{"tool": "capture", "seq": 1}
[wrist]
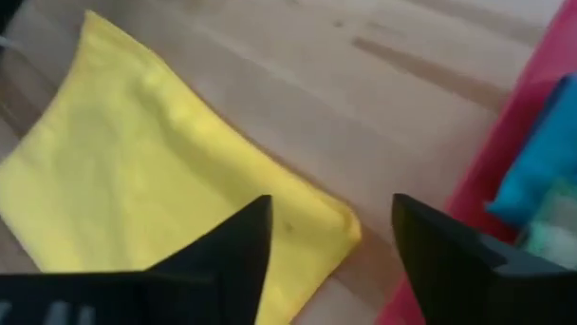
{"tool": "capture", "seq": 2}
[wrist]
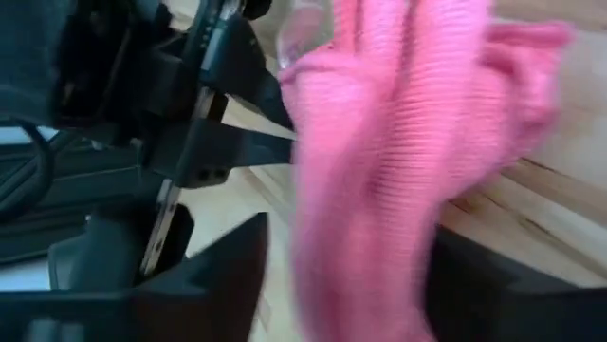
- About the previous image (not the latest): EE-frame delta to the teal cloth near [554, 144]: right by 4.3 inches / up by 0.4 inches / forward by 1.7 inches
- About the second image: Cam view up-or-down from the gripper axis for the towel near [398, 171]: up
